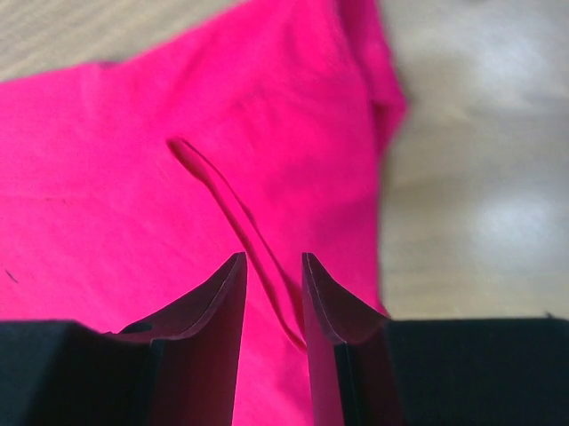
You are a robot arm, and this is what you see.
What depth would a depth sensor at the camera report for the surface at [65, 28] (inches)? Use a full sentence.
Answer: The estimated depth of the surface at [65, 28] from the camera is 9.2 in.
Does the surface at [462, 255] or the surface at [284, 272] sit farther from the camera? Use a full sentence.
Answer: Between the surface at [462, 255] and the surface at [284, 272], the greater distance from the camera belongs to the surface at [284, 272].
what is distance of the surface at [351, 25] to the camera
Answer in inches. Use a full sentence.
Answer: The distance between the lens and the surface at [351, 25] is 6.4 in.
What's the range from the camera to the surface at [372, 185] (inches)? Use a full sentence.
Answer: The estimated depth of the surface at [372, 185] from the camera is 7.3 in.
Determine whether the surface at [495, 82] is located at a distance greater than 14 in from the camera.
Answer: no
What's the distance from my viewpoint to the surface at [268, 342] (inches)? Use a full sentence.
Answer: The range from the camera to the surface at [268, 342] is 9.9 in.
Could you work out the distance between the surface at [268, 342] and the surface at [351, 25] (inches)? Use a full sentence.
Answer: The direct distance between the surface at [268, 342] and the surface at [351, 25] works out to 8.1 in.
